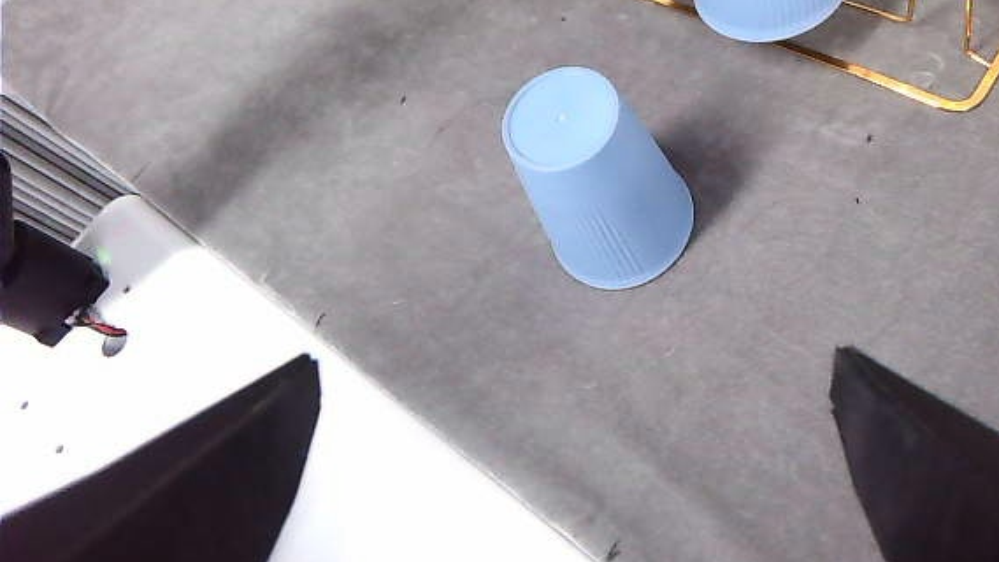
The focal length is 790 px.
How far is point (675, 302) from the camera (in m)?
0.412
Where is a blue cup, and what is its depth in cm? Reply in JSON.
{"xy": [615, 208], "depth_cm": 37.0}
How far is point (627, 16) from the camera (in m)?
0.516
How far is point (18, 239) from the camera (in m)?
0.491
